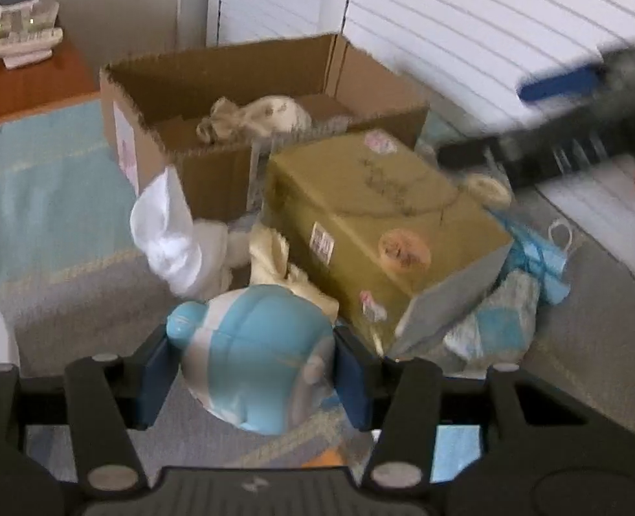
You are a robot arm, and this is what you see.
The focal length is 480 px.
the surface at x=294, y=450 distance to camera	224 mm
the surface at x=206, y=323 distance from viewpoint	126 mm
camera range to the surface at x=66, y=330	241 mm
